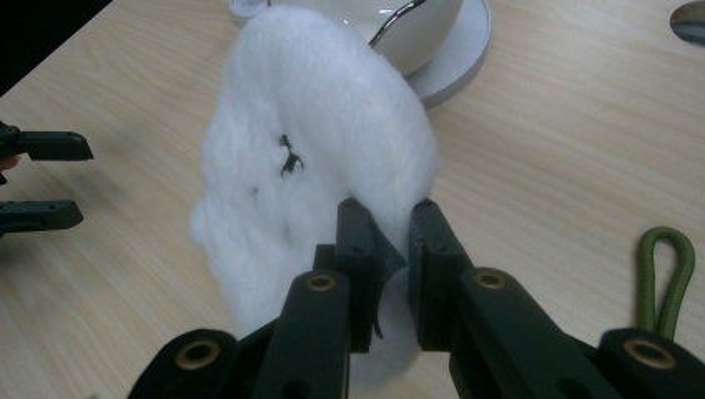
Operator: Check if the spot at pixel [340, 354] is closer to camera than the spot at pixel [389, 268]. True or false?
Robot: True.
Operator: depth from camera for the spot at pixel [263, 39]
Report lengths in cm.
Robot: 11.9 centimeters.
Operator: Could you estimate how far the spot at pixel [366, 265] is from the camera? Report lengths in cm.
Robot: 7.6 centimeters.
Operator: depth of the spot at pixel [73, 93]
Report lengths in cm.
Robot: 36.5 centimeters.
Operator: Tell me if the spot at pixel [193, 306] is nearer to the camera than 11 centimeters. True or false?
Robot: False.
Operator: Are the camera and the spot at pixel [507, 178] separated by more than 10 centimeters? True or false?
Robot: True.
